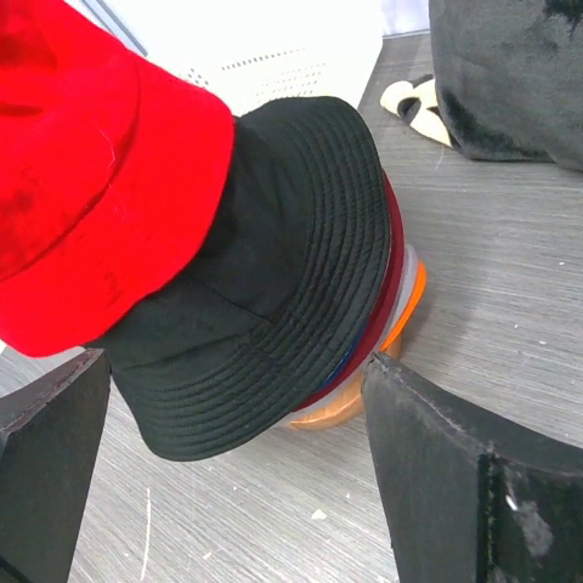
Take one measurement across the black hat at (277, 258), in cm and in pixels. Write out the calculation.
Actual size ~ 25.5 cm
Edges: (154, 450), (364, 125)
Apparent size = sqrt((364 - 154)**2 + (450 - 125)**2) = 387 px
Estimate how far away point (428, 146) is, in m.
0.51
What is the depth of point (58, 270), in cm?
23.3
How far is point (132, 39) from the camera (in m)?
0.91
